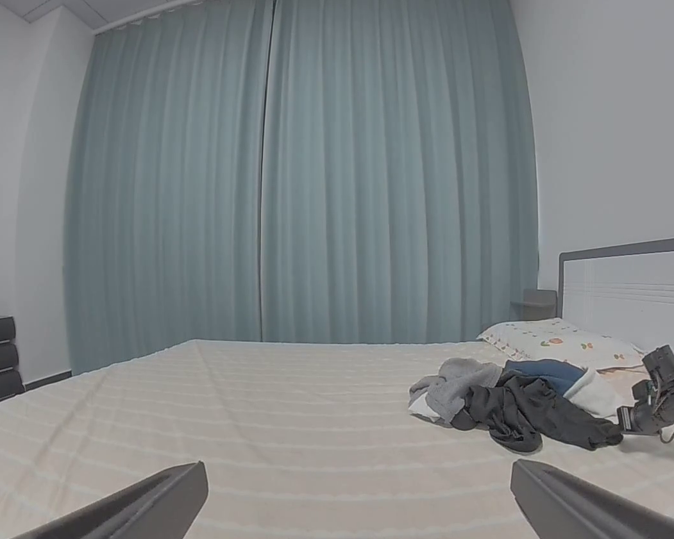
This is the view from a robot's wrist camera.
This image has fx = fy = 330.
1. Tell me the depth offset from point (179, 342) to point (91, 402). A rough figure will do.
Roughly -132 cm.
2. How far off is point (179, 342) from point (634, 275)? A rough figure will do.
Roughly 244 cm.
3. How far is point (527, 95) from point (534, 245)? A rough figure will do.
Roughly 99 cm.
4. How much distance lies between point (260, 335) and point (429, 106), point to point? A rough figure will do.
Roughly 175 cm.
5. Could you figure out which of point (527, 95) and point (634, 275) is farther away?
Point (527, 95).
